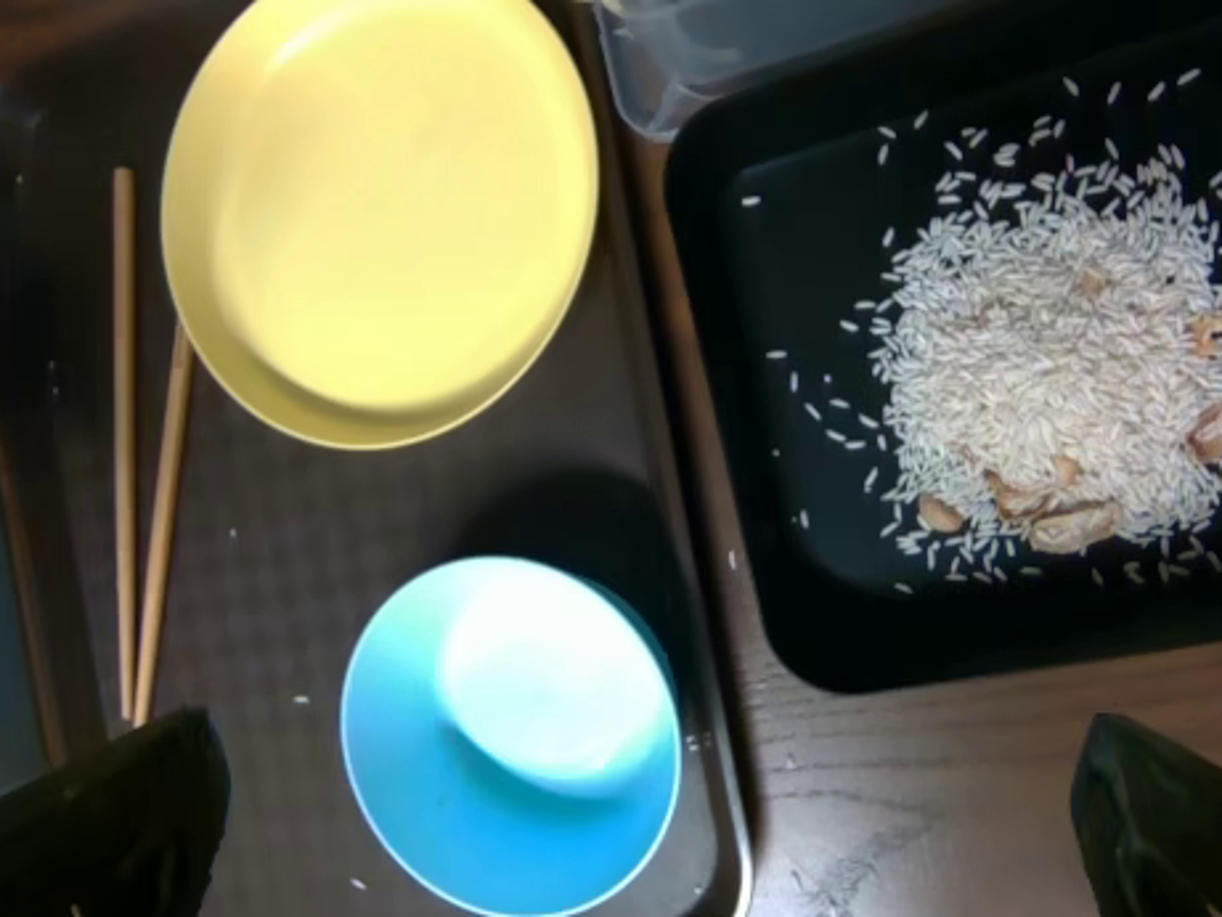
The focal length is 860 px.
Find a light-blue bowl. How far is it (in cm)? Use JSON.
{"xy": [526, 844], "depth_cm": 30.9}
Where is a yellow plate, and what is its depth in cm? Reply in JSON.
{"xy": [385, 168], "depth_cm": 33.6}
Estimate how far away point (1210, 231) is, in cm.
25.9
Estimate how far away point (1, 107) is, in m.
0.386
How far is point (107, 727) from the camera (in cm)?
38.4
